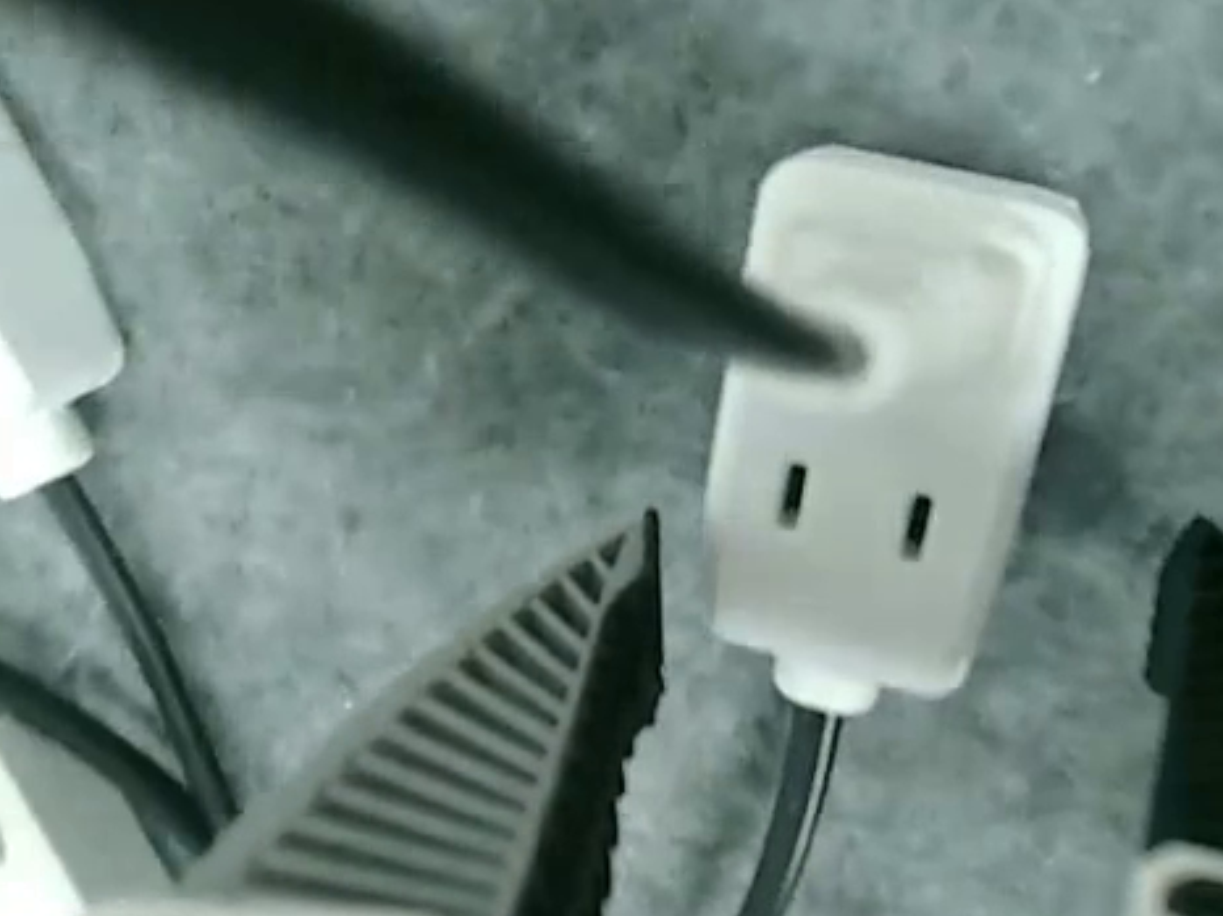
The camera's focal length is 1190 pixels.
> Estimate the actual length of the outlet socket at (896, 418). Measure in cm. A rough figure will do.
Around 5 centimeters
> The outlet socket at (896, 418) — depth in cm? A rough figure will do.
Around 11 centimeters
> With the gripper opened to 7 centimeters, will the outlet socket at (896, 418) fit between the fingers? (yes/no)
Yes
